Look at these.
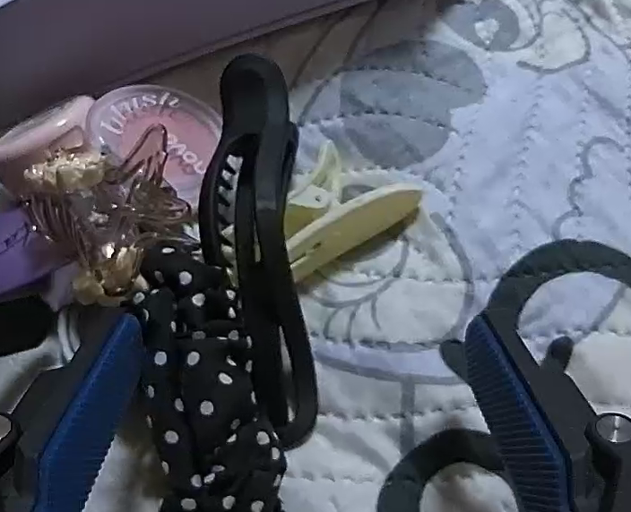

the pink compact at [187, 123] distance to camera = 18.9 centimeters
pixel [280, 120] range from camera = 15.5 centimeters
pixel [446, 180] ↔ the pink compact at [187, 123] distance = 9.3 centimeters
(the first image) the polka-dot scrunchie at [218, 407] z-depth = 11.5 centimeters
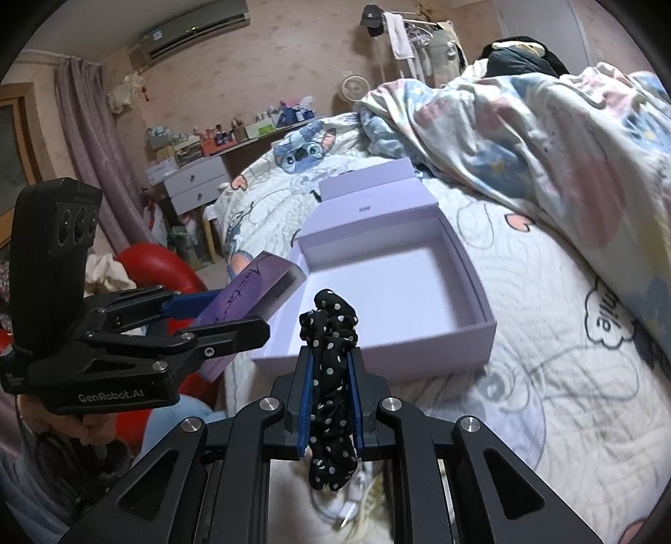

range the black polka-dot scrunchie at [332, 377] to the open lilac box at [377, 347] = 9.7 centimeters
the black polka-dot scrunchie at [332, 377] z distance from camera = 10.6 centimeters
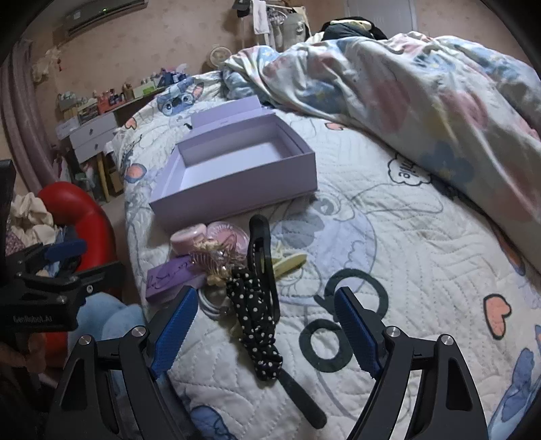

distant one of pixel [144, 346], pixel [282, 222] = pixel [282, 222]
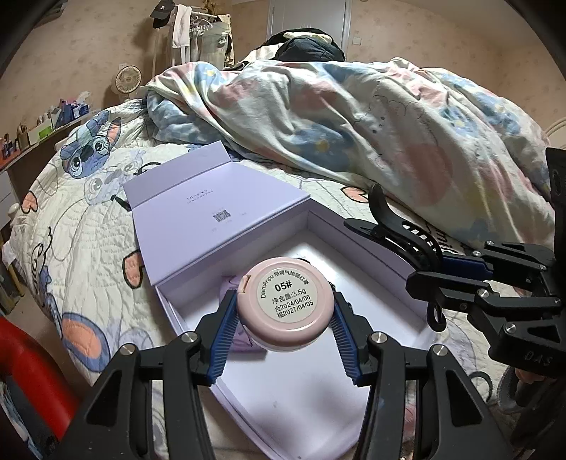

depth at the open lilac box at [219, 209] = 27.3 centimeters
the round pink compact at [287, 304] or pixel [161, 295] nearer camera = the round pink compact at [287, 304]
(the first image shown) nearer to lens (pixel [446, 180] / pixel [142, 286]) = pixel [142, 286]
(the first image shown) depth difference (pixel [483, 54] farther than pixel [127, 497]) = 5.2 centimeters
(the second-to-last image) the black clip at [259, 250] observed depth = 19.4 centimeters
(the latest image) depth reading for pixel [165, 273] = 19.7 centimeters
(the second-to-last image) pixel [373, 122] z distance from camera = 35.4 centimeters
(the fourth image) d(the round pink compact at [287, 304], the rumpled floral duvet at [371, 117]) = 42.1 centimeters
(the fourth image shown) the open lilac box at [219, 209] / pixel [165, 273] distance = 11.3 centimeters
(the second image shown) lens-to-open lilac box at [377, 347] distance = 19.5 centimeters
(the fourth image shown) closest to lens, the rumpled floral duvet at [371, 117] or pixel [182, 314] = pixel [182, 314]
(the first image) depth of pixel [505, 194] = 16.2 centimeters
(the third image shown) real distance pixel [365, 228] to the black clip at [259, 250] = 13.7 centimeters
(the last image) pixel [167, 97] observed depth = 49.7 centimeters
